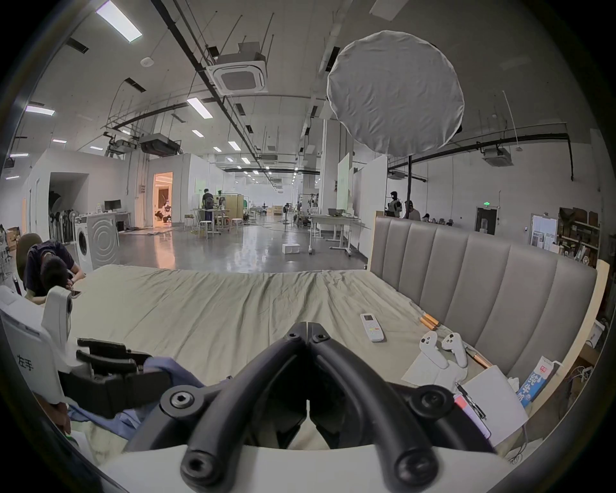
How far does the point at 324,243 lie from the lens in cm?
455.1

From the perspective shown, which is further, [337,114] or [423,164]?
[423,164]

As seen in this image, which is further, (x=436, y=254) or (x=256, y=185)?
(x=256, y=185)

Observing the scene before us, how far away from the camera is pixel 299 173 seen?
278.42 inches

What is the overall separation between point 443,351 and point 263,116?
8019mm

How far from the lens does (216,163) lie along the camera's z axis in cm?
681.2

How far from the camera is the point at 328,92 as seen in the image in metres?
0.892

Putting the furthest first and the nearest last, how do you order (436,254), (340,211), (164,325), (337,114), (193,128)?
(193,128) > (340,211) > (337,114) > (436,254) > (164,325)

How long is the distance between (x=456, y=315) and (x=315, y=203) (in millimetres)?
6905

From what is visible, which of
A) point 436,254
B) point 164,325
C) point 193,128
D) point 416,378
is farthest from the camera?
point 193,128

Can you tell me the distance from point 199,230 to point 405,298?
17.777 feet

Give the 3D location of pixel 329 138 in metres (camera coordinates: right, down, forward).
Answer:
(0.732, -3.703, 5.507)

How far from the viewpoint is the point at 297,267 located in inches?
106.46

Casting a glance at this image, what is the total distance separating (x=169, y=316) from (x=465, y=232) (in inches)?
42.06

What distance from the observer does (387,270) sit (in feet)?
3.007

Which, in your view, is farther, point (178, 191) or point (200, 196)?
point (200, 196)

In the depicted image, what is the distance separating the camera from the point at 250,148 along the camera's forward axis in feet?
22.174

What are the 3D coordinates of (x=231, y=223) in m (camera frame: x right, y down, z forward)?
(-2.636, -0.784, 5.847)

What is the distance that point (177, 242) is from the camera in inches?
154.70

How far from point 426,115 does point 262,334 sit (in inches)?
51.66

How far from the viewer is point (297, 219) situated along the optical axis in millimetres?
6859

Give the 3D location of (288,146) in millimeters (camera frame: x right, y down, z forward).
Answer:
(-839, -4362, 7114)

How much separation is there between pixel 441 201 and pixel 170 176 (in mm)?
11511
